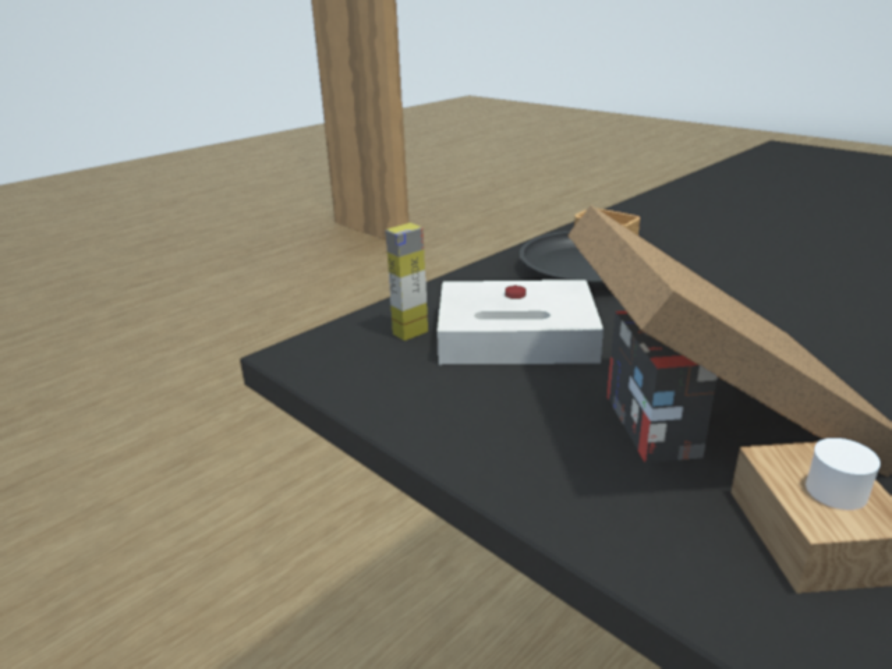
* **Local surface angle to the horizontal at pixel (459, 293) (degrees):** 0 deg
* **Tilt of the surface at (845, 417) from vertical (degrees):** 0 deg
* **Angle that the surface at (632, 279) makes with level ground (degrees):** 55 deg
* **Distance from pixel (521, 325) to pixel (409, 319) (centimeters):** 10.4 centimeters
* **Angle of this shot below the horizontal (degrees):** 27 deg
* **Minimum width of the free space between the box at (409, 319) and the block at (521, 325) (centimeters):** 1.3 centimeters
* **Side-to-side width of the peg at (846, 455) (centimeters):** 3.0 centimeters
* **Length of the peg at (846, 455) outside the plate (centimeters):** 2.4 centimeters
